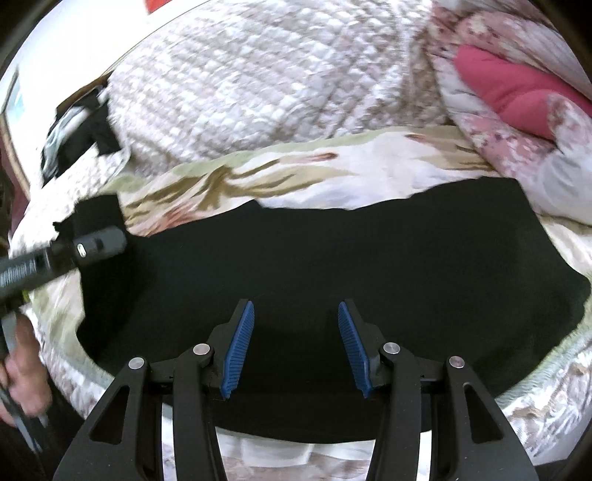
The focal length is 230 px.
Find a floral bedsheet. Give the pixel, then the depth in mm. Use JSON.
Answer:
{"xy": [229, 184], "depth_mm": 376}

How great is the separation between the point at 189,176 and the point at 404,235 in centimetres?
44.2

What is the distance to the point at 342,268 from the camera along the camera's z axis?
16.4 centimetres

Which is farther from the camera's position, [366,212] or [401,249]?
[366,212]

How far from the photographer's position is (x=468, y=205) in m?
0.150

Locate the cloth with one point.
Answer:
(108, 283)

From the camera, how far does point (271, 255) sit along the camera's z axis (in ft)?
0.635

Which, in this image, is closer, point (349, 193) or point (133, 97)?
point (349, 193)

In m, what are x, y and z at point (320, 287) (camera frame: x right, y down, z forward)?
(0.019, 0.028, 0.159)

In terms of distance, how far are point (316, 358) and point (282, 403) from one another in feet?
0.117

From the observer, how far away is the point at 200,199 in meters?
0.358

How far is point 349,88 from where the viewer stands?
380 mm

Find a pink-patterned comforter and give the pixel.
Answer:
[518, 92]

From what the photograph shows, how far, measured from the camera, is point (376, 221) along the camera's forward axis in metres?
0.186

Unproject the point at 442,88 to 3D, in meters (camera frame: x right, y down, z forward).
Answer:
(0.309, -0.334, 0.311)

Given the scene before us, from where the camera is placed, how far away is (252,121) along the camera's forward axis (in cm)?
44.3

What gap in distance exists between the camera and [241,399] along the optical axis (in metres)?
0.117

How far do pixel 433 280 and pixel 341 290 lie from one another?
6.5 cm

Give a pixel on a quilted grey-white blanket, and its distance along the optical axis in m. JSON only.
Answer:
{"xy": [258, 81], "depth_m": 0.402}

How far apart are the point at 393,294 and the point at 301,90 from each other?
1.425ft

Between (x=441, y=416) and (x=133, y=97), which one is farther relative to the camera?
(x=133, y=97)
